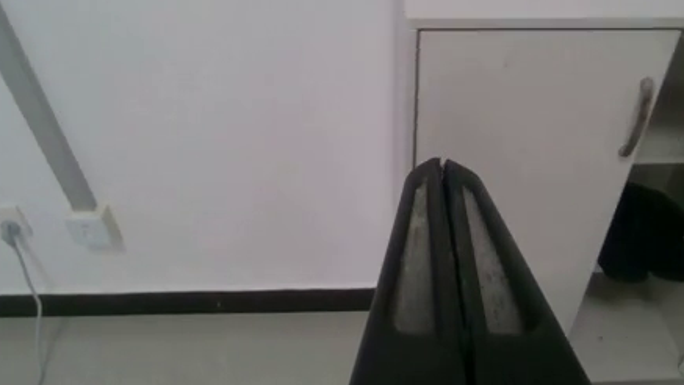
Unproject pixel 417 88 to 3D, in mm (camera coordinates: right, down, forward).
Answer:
(80, -111, 539)

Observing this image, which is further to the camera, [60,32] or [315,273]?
[315,273]

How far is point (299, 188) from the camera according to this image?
1050mm

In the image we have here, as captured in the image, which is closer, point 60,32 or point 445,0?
point 445,0

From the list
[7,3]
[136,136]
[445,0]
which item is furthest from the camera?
[136,136]

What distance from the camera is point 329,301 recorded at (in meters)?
1.259

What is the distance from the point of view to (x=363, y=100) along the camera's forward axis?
0.914 meters

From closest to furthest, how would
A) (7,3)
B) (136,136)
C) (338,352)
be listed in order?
(7,3), (136,136), (338,352)

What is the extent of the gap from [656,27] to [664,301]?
0.731 meters

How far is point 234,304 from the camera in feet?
4.196

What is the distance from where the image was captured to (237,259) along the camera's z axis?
1.190 m

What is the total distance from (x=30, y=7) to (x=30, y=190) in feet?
1.300

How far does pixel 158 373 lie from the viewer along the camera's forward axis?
120.2 cm

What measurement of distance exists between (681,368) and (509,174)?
2.096ft

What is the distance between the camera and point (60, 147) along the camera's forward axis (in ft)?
3.293

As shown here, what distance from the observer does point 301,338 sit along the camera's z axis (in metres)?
1.231

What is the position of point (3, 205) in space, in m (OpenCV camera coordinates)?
(-0.688, 0.028, 1.120)

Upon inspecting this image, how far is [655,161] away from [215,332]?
1.026 m

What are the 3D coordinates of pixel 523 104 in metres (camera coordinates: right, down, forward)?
(0.202, -0.099, 0.549)

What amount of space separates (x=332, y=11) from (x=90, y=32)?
1.288ft

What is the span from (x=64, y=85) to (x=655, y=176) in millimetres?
1121

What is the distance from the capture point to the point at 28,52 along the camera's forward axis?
0.896 metres

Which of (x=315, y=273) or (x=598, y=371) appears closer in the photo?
(x=598, y=371)
